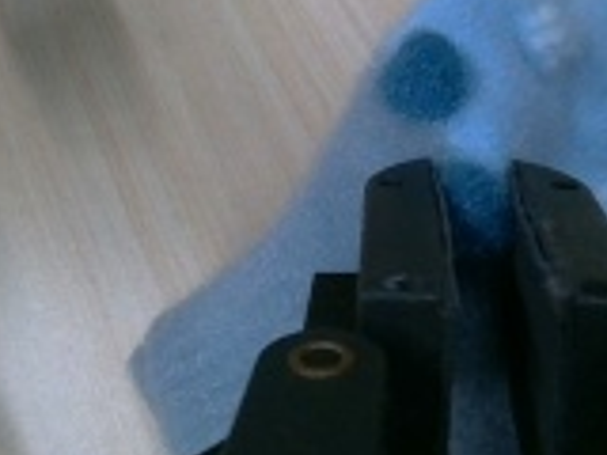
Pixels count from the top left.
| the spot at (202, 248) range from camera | 17 centimetres. |
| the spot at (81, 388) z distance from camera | 17 centimetres. |
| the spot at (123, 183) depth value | 17 centimetres. |
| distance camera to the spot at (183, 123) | 18 centimetres. |
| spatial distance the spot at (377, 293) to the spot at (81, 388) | 11 centimetres. |
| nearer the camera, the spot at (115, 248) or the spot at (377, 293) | The spot at (377, 293). |
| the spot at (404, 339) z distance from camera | 7 centimetres. |
